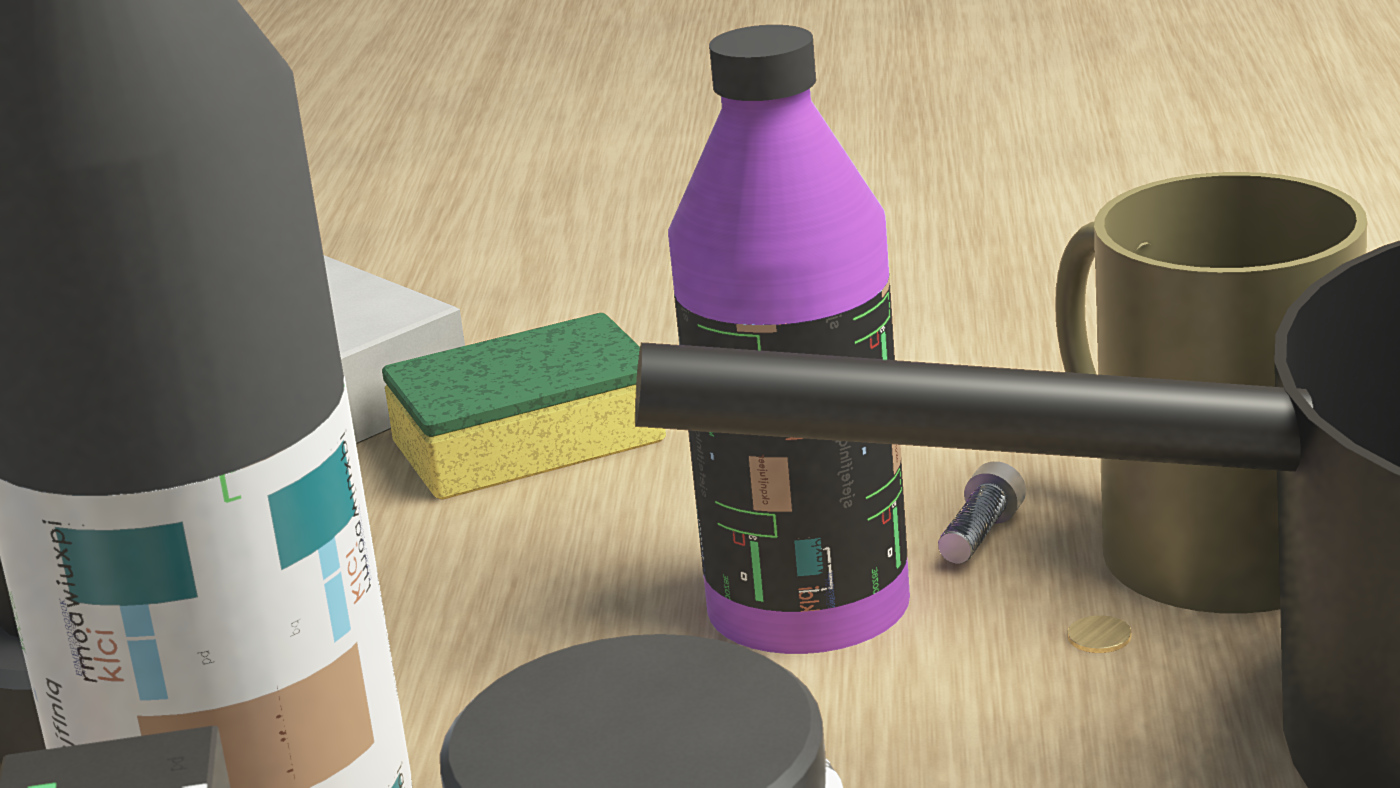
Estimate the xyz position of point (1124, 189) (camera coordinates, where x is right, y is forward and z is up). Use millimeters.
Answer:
(184, 1099, 89)

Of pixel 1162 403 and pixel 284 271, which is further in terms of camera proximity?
pixel 1162 403

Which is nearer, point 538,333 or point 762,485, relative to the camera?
point 762,485

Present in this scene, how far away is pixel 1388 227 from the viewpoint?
1.03 m

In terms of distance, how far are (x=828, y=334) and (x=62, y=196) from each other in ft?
0.86

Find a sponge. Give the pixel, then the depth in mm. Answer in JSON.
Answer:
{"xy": [517, 405], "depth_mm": 887}

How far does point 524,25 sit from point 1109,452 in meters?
0.81

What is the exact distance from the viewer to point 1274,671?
74.3cm

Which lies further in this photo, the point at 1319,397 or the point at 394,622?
the point at 394,622

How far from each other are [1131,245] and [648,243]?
0.34 m

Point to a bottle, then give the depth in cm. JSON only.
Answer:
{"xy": [789, 287], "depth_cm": 72.4}

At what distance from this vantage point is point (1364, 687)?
25.31 inches

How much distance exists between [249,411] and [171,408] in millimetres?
18

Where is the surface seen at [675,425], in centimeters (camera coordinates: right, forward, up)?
(-0.6, 63.9, -0.8)

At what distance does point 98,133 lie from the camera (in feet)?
1.75

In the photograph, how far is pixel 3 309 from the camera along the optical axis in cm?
55.2

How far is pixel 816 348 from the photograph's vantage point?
0.73 metres

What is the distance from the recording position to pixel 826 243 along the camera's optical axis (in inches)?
28.48

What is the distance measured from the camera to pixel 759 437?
0.75 meters
